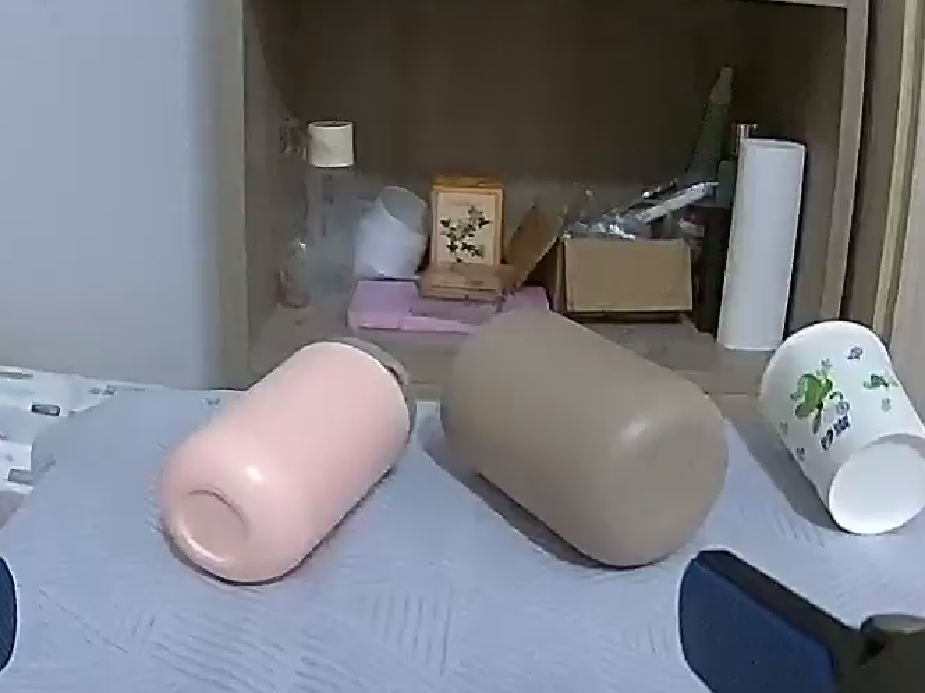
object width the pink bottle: 5.9 centimeters.
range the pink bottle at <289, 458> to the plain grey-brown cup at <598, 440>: 11.1 centimeters.
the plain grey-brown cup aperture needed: 7.3 centimeters.
